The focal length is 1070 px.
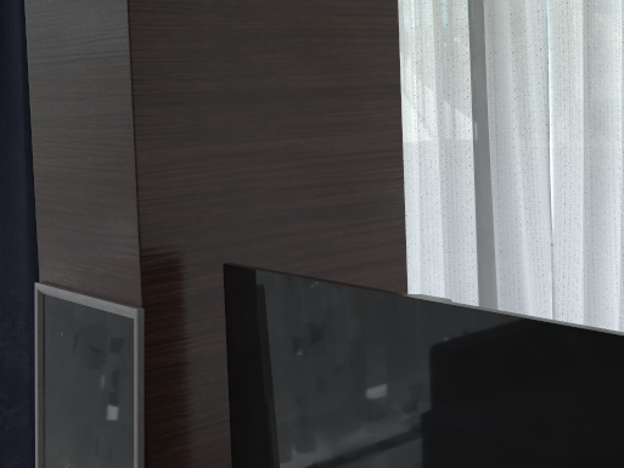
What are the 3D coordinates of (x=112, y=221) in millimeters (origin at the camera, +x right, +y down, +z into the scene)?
(-441, -30, 2439)

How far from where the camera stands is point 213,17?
2.42 metres

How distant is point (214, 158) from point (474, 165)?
135 centimetres

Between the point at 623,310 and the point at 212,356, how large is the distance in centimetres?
134

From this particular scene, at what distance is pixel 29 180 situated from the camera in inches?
158

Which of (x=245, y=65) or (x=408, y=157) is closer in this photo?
(x=245, y=65)

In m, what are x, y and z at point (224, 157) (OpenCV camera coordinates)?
(-0.20, -0.18, 2.47)

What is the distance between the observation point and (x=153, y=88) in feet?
7.69

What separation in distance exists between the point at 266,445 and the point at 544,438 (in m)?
0.78

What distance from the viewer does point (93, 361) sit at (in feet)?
8.38

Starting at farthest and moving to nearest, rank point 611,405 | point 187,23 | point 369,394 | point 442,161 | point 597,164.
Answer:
point 442,161, point 597,164, point 187,23, point 369,394, point 611,405

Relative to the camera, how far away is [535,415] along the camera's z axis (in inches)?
68.2

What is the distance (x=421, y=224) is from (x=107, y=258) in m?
1.59

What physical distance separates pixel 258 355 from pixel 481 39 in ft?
5.36

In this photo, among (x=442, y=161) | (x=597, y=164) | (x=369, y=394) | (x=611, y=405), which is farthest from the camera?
(x=442, y=161)

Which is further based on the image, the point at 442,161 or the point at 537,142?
the point at 442,161

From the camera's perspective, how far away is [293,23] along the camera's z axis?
256 cm

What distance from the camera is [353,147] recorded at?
8.91 feet

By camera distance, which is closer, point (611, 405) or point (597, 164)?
point (611, 405)

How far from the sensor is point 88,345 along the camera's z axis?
2.57m

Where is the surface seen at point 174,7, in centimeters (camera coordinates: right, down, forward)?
(-30, -50, 236)

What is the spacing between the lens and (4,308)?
394 centimetres

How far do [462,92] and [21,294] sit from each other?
5.66 ft
